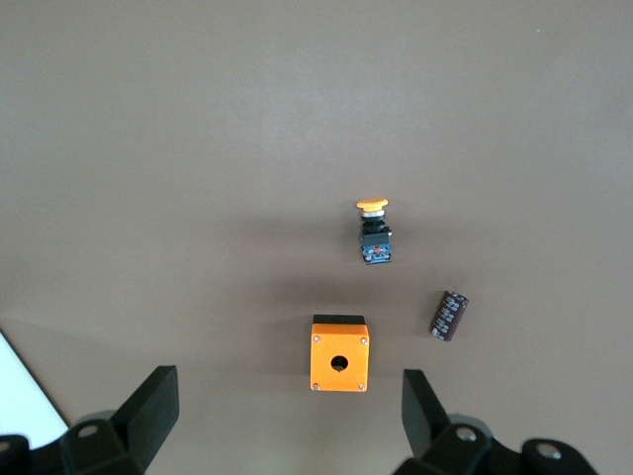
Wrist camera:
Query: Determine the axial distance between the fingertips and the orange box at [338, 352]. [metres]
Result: 0.300m or so.
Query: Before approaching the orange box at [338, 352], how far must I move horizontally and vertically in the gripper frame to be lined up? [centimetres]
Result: Go 3.8cm to the right and 11.7cm down.
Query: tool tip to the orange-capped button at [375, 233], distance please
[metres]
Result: 0.333m in a straight line.
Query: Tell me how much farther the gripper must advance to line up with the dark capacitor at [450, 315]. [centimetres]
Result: Approx. 33.0cm.
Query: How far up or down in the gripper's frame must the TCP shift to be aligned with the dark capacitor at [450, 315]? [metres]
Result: Move the gripper 0.079m down.
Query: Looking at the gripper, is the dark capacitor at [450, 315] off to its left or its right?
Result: Right.
